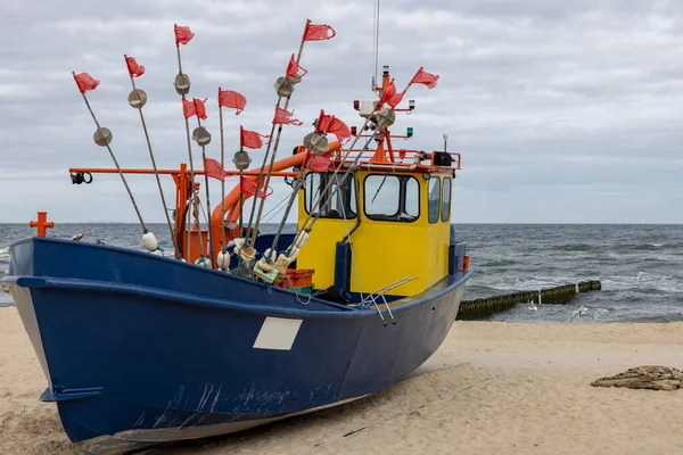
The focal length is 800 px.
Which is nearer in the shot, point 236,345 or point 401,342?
point 236,345

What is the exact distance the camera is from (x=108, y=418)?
6086 millimetres

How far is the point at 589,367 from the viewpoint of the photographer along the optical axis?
12547 mm

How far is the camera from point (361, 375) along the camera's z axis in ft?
26.4

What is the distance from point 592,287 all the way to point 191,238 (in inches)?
826

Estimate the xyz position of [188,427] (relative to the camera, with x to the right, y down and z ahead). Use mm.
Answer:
(-1267, 1653, 6594)

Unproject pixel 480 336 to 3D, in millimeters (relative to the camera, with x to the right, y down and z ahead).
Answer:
(3084, 2404, 17625)

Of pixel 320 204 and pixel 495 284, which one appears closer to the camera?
pixel 320 204

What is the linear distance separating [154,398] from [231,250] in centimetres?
406

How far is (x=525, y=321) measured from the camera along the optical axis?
71.1ft

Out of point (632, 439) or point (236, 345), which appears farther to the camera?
point (632, 439)

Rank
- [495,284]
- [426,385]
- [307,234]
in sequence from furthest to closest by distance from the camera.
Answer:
[495,284] → [426,385] → [307,234]

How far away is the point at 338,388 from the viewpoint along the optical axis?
25.3 feet

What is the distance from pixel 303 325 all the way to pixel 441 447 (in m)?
1.79

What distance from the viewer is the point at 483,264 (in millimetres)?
41125

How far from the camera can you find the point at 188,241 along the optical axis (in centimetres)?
825

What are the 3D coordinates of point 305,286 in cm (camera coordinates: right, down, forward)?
(-40, 66, 891)

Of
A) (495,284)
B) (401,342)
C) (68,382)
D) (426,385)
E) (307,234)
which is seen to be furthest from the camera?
(495,284)

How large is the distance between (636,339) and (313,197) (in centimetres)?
1042

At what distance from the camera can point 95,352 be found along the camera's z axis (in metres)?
5.80

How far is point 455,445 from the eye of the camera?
24.2ft

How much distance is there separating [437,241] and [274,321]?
3982mm

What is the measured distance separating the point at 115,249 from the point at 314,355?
7.20ft
